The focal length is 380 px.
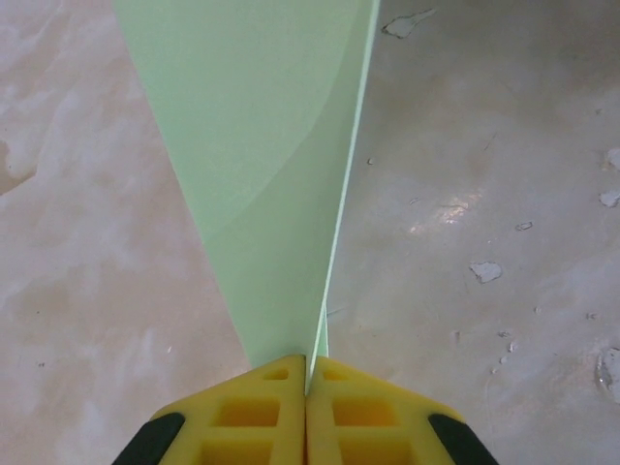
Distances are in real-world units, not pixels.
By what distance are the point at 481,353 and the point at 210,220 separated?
89 mm

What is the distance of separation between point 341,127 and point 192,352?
0.275ft

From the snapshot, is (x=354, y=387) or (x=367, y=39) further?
(x=367, y=39)

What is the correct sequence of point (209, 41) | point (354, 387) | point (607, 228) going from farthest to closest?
point (209, 41) → point (607, 228) → point (354, 387)

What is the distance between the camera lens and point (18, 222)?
136 mm

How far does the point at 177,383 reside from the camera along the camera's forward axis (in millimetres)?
119

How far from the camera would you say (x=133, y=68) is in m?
0.133

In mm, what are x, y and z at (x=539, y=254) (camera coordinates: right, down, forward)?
(65, 5, 104)

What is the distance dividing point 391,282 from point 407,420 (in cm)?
5.1

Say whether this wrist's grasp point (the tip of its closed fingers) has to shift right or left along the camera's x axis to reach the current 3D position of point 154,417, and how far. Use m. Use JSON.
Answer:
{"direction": "left", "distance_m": 0.026}

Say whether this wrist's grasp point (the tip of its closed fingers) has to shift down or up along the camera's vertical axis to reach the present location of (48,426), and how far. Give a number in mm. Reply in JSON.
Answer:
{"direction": "down", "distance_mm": 29}

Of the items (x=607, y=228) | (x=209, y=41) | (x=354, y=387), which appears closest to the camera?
(x=354, y=387)

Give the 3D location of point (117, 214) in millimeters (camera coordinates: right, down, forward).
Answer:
(-63, -7, 129)

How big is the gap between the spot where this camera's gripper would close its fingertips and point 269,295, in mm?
28

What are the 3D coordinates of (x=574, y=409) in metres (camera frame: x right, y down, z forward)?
(0.071, 0.045, 0.098)

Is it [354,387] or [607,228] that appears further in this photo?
[607,228]

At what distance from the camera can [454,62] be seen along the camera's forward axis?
0.113 meters

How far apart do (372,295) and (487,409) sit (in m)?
0.043

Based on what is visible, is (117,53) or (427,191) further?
(117,53)

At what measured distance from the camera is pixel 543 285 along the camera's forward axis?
0.103m

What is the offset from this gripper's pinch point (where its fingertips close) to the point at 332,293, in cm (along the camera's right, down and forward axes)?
(0.8, -1.7, 1.9)

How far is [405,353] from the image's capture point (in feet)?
0.353

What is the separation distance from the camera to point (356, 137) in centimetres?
11.6

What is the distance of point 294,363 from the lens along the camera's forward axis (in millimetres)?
84

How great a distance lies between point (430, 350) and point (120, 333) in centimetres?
9.7

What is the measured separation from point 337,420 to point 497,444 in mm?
60

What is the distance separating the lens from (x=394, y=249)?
4.37 inches
